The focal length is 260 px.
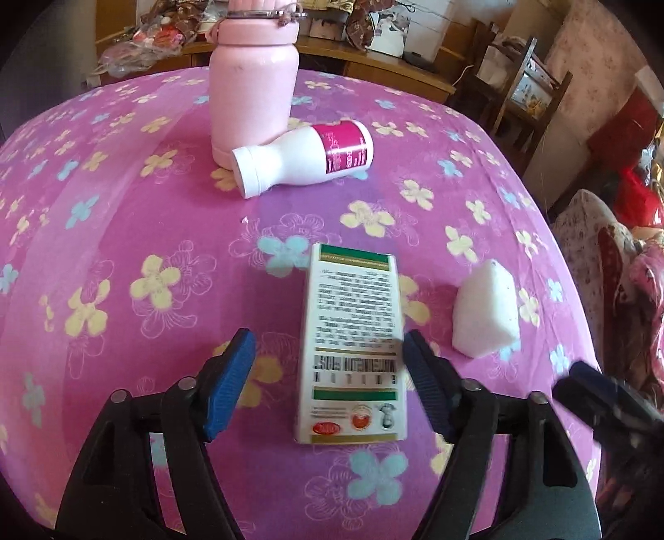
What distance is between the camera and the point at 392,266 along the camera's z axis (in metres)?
0.14

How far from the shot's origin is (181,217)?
16.3cm

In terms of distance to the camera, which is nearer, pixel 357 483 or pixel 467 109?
pixel 357 483

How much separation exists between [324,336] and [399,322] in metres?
0.04

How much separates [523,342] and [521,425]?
0.15 m

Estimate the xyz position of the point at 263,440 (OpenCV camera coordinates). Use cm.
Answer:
(-3.3, 8.5, 10.5)

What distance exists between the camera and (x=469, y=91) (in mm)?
978

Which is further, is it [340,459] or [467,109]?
[467,109]

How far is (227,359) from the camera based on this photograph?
3.48 inches

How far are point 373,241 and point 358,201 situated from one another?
0.137 feet

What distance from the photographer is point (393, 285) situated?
136 millimetres

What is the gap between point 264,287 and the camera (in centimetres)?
15.0

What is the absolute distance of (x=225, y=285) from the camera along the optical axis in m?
0.14

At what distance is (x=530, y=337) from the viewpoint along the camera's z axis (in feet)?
0.57

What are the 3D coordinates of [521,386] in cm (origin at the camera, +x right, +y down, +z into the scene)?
(15.4, 9.2, 14.6)

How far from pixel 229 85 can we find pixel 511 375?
295 millimetres

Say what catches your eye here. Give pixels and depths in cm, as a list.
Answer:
- white foam block (484,309): 13.2 cm
- barcode (355,364): 10.9 cm
- upright pale pink flask (252,87): 13.4 cm

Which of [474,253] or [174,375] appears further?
[474,253]
